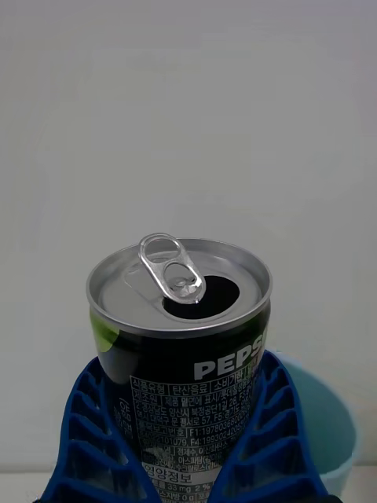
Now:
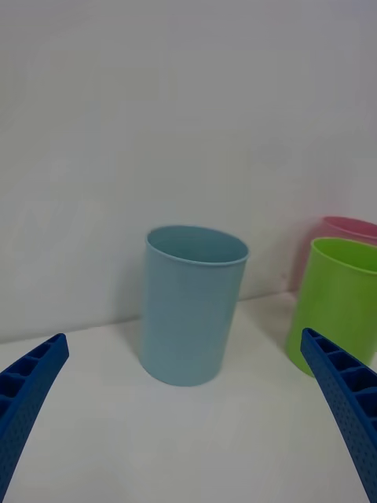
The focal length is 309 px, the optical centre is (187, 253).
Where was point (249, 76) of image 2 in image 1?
[364, 132]
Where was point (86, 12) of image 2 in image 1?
[126, 71]
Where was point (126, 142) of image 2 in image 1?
[173, 226]
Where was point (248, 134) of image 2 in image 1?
[363, 213]
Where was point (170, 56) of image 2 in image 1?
[240, 114]
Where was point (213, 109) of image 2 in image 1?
[304, 180]
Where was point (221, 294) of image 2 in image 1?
out of view
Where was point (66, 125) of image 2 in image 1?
[95, 205]
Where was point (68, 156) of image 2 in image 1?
[96, 242]
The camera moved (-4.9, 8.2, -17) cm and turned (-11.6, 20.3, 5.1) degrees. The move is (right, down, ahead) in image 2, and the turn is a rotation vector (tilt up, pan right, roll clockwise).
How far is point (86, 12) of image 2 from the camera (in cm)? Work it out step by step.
Same point in image 1: (126, 71)
Lens distortion: small
Corrected for the turn = (126, 71) rotated by (11.6, -20.3, -5.1) degrees = (-54, -58)
Disparity in x = -54 - 86 = -140 px
Pixels from centre = -54 - 187 = -241 px
Depth = (focal length * move right - pixels from centre * move ahead) / disparity = (309 * (-4.9) - (-241) * (-17)) / (-140) = (-1514.1 - 4097) / (-140) = -5611.1 / (-140) = 40.1 cm
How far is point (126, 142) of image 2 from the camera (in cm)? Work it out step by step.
Same point in image 1: (173, 226)
Lens distortion: small
Corrected for the turn = (173, 226) rotated by (11.6, -20.3, -5.1) degrees = (47, 162)
Disparity in x = 47 - 126 = -79 px
Pixels from centre = 47 - 187 = -140 px
Depth = (focal length * move right - pixels from centre * move ahead) / disparity = (309 * (-4.9) - (-140) * (-17)) / (-79) = (-1514.1 - 2380) / (-79) = -3894.1 / (-79) = 49.3 cm
